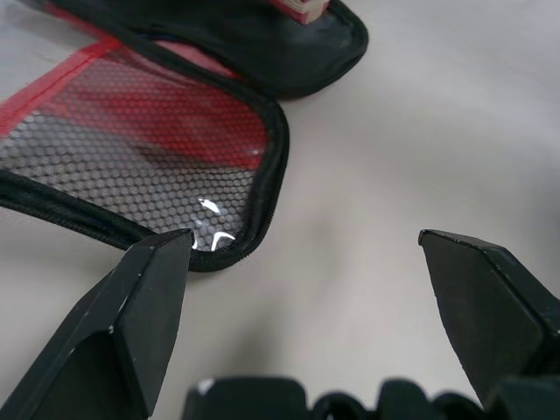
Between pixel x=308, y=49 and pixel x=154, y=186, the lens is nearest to pixel x=154, y=186.
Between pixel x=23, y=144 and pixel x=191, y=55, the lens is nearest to pixel x=23, y=144.
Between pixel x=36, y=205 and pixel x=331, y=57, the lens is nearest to pixel x=36, y=205.
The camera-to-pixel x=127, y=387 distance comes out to 6.3 cm.
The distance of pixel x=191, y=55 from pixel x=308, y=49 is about 7.8 cm.
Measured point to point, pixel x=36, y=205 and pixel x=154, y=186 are 4.5 cm apart.
